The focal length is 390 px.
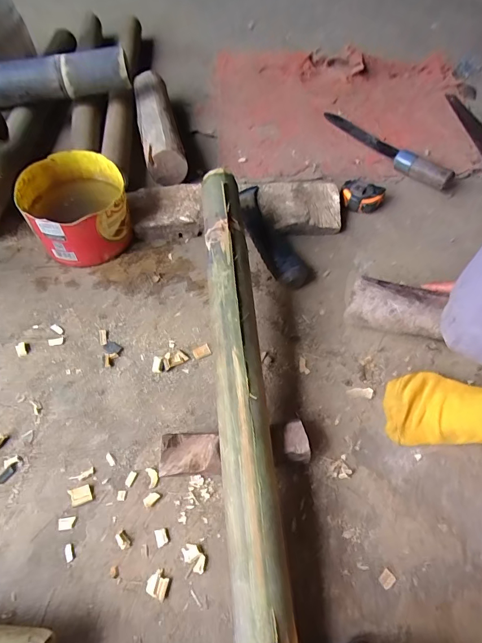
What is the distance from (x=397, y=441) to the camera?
18.19 inches

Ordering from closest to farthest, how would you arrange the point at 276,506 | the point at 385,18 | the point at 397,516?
the point at 276,506 < the point at 397,516 < the point at 385,18

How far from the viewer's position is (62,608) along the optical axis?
37.1 cm

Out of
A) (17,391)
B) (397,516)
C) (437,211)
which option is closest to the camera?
(397,516)

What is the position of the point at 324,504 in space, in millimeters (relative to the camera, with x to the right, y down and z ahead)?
(94, 206, 437)

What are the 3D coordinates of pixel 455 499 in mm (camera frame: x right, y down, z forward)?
(244, 203, 443)

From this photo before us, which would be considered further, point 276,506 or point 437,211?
point 437,211

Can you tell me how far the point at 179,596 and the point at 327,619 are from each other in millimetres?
148

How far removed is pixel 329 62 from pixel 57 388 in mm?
883

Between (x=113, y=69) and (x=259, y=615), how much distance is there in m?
0.83

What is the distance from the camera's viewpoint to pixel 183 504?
1.403ft

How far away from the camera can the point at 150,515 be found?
0.42m

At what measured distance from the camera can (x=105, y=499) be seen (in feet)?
1.40

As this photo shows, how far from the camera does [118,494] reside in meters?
0.43

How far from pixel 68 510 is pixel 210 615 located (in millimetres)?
180

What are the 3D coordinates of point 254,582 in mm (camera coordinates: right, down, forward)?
(12, 227, 338)

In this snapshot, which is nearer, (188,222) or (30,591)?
(30,591)

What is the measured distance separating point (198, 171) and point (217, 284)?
0.33 meters

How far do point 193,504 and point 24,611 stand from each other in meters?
0.18

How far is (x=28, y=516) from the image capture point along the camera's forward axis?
413 mm

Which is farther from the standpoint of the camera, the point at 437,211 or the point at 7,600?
the point at 437,211

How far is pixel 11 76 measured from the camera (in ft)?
2.35

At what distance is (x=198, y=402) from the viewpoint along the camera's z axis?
488mm
